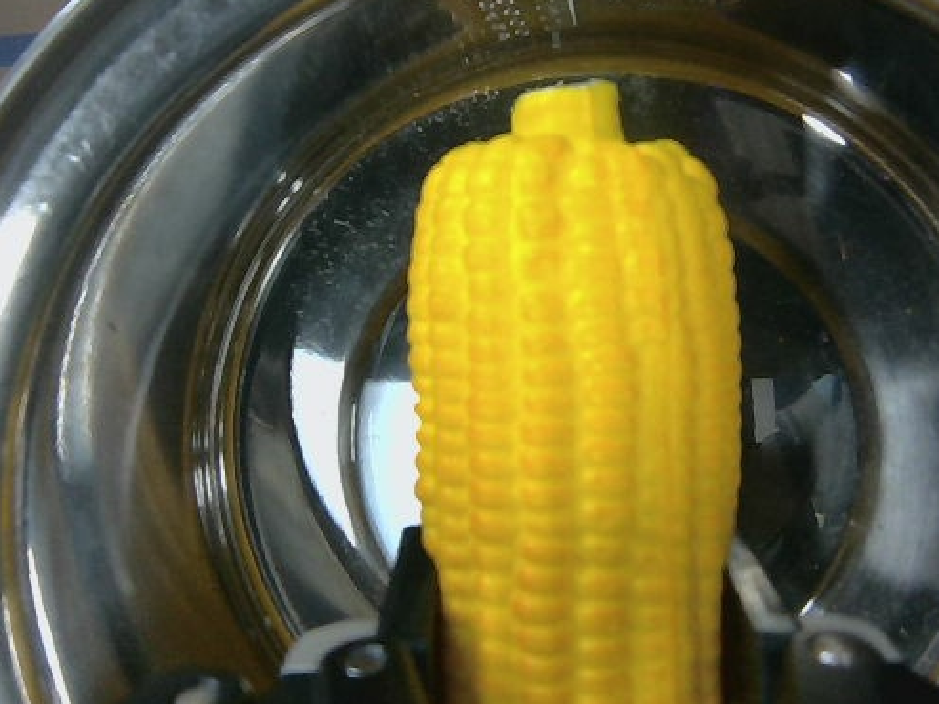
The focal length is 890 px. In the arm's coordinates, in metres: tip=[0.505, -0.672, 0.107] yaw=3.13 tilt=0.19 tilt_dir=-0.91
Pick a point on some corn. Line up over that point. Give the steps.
Corn: pixel (575, 321)
Where the gripper would land: (571, 575)
Offset right in the picture ~ 0.003 m
Offset up in the picture ~ 0.046 m
Picture right, in the arm's axes = (cos(yaw), sin(yaw)) = (cos(3.13), sin(3.13)) = (-1.000, 0.012)
Picture up, in the arm's axes = (-sin(yaw), cos(yaw)) = (-0.012, -1.000)
Move = offset right * picture right + offset up * picture up = 0.003 * (-1.000, 0.012) + 0.046 * (-0.012, -1.000) = (-0.004, -0.046) m
New position = tip + move = (0.505, -0.672) + (-0.004, -0.046) = (0.501, -0.718) m
Length of the move = sqrt((-0.004)**2 + (-0.046)**2) = 0.046 m
Lined up already (within 0.02 m)? 0.046 >= 0.02, so no
